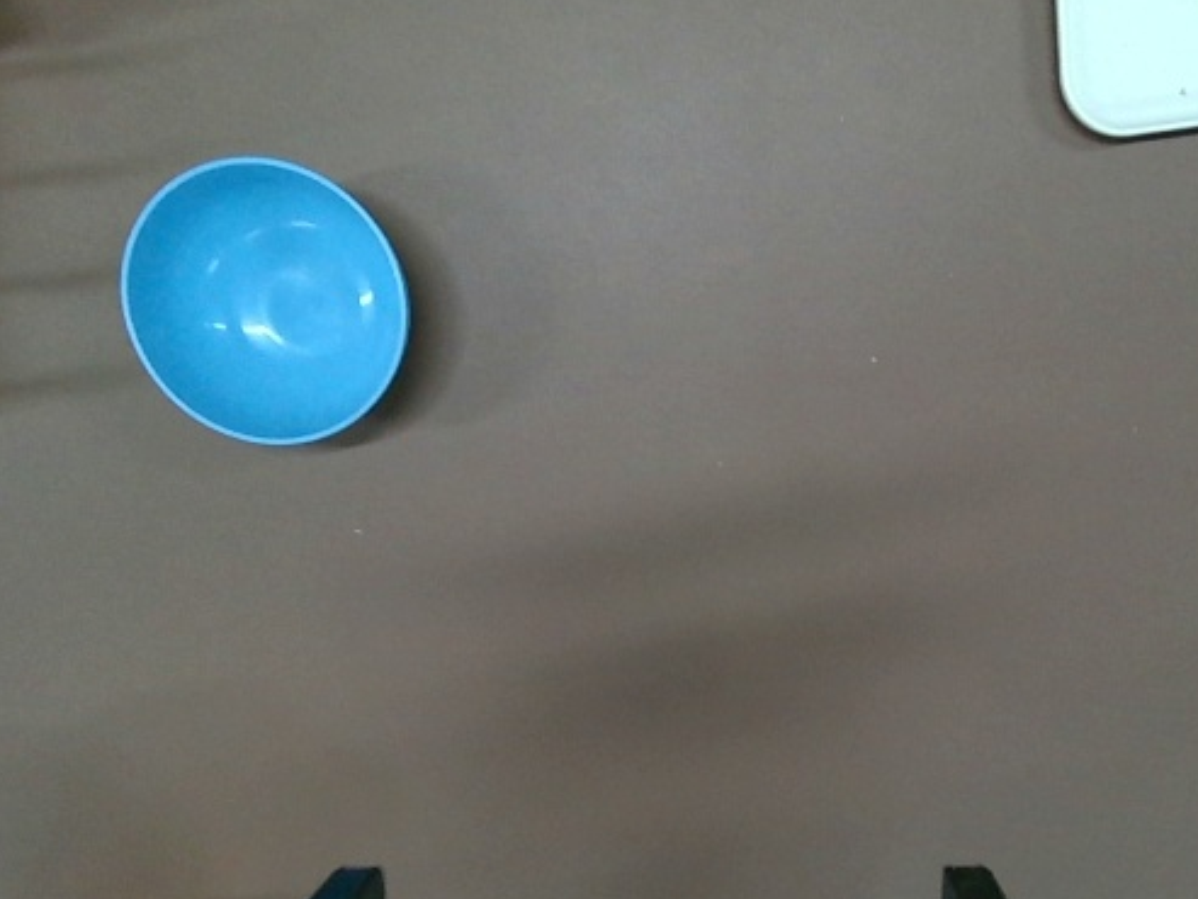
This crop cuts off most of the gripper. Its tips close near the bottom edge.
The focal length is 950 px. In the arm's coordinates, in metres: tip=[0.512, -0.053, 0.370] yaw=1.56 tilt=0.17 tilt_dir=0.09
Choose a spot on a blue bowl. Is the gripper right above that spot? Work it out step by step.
Blue bowl: at (263, 290)
Spot straight below the gripper: (695, 466)
Error right in the picture ≈ -0.223 m
Error up in the picture ≈ 0.102 m
Picture right, in the arm's axes = (cos(yaw), sin(yaw)) = (cos(1.56), sin(1.56)) = (0.011, 1.000)
Picture up, in the arm's axes = (-sin(yaw), cos(yaw)) = (-1.000, 0.011)
Move = error right · picture right + error up · picture up = -0.223 · (0.011, 1.000) + 0.102 · (-1.000, 0.011) = (-0.104, -0.222) m
New position = tip + move = (0.512, -0.053) + (-0.104, -0.222) = (0.408, -0.275) m
Length of the move = √((-0.104)² + (-0.222)²) = 0.245 m
Lined up (within 0.02 m)? 0.245 ≥ 0.02, so no
